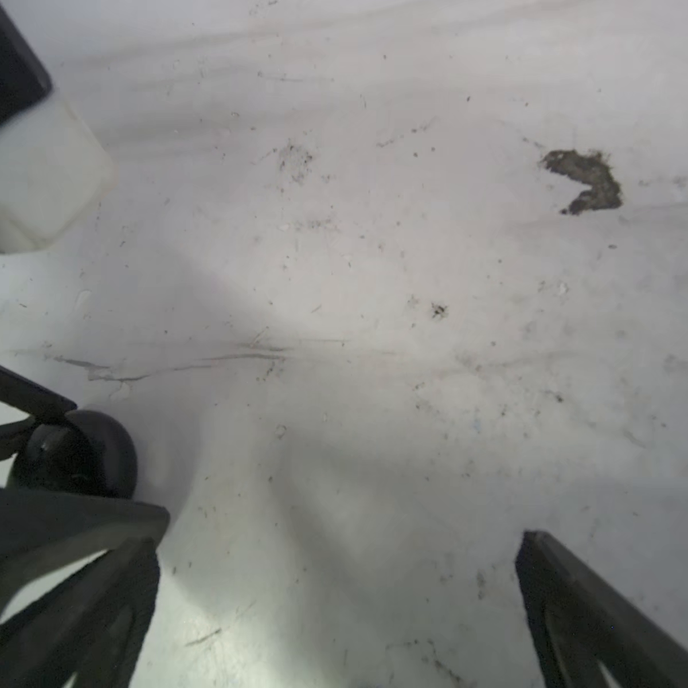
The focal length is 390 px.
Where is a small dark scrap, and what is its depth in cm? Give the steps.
Position in the image: (585, 178)
Endpoints: (570, 150), (595, 210)
Size in the image = sqrt((595 - 570)^2 + (210 - 150)^2) = 65 px
Actual size ≈ 2.6 cm
Distance from the camera = focal length * actual size / size in the image = 390 * 2.6 / 65 = 15.6 cm
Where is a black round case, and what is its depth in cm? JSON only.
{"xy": [74, 453], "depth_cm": 14.4}
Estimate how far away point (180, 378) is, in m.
0.163
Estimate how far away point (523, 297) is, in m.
0.139
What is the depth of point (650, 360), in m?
0.124
